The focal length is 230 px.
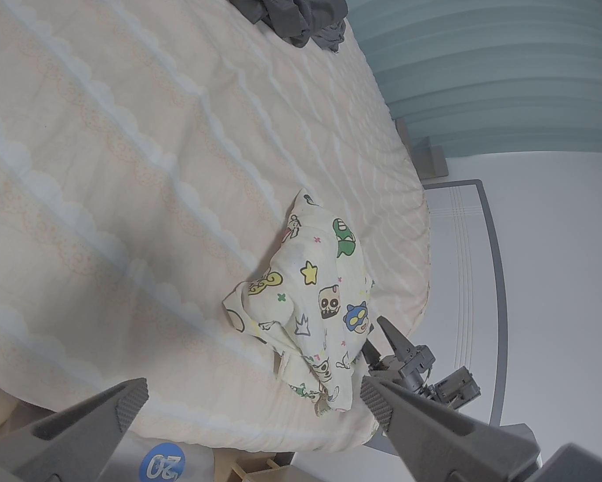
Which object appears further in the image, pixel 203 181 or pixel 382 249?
pixel 382 249

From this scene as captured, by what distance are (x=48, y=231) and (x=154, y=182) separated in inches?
3.22

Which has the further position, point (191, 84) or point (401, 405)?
point (191, 84)

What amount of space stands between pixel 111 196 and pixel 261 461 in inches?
47.10

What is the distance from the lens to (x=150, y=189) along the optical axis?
142mm

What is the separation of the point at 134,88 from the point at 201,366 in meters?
0.239

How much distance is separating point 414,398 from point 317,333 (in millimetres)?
164

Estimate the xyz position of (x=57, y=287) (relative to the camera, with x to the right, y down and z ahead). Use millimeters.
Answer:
(-140, 23, 83)

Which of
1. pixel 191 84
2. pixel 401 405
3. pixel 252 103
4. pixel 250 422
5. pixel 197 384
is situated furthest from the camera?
pixel 252 103

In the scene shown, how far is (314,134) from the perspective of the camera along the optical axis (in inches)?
14.32

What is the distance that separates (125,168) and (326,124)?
1.220 ft

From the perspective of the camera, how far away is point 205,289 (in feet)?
0.575

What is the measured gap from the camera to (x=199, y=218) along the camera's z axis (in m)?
0.178

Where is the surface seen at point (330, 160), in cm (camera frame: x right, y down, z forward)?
(5.4, -14.1, 40.2)

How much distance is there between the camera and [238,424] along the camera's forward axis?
190mm

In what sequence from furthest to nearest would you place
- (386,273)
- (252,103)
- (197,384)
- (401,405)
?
(386,273), (252,103), (197,384), (401,405)

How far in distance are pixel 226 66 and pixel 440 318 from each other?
1.110m

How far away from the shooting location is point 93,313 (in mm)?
99

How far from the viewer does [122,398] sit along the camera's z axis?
2.03 inches

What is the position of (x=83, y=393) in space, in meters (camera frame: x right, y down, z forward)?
(-0.140, 0.099, 0.085)

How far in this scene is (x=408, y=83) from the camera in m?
1.255

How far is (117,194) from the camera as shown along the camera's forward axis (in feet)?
0.396

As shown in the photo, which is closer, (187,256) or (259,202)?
(187,256)
